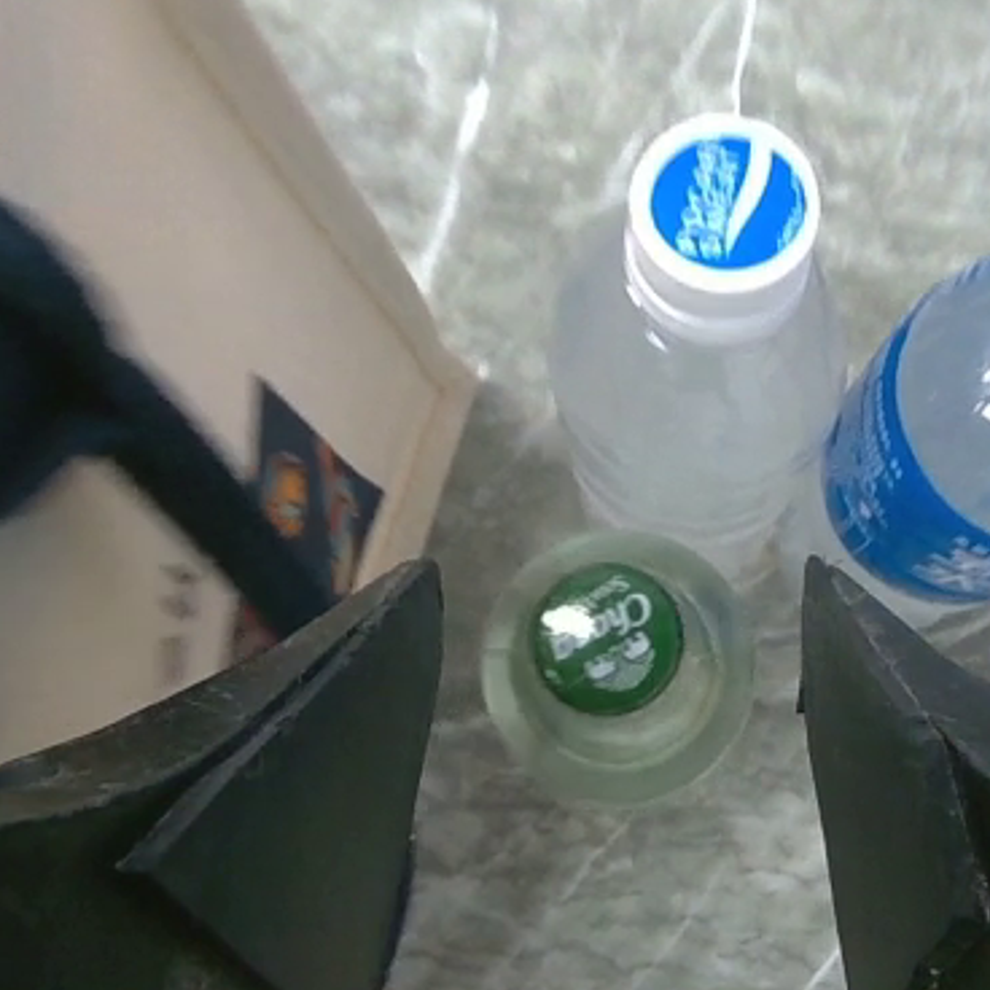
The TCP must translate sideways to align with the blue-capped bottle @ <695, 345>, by 1.2 cm to the right.
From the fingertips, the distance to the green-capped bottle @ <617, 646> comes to 3.8 cm.
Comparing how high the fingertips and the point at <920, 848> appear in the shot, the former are higher.
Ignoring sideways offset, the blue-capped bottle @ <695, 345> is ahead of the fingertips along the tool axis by 5.0 cm.
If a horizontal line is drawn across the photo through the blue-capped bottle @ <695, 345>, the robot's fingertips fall below it.
